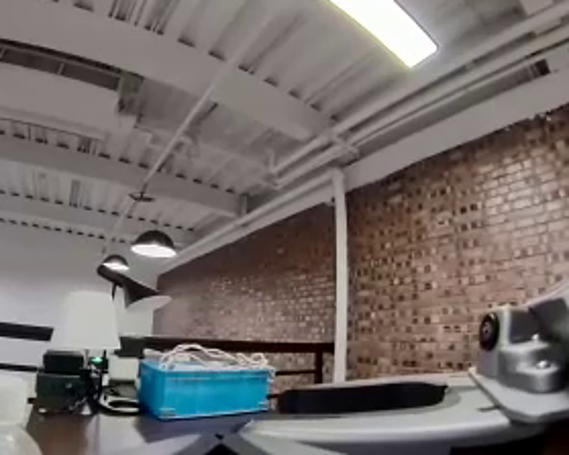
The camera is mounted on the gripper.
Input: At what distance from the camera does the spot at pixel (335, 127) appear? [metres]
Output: 2.426 m
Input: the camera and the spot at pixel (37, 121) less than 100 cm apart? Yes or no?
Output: no
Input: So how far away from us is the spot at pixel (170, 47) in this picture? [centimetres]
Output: 192.8 cm
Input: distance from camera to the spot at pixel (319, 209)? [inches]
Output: 125.0 in
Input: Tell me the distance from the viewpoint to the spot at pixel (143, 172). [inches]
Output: 134.3 in
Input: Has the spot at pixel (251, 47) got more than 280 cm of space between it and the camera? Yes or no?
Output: no
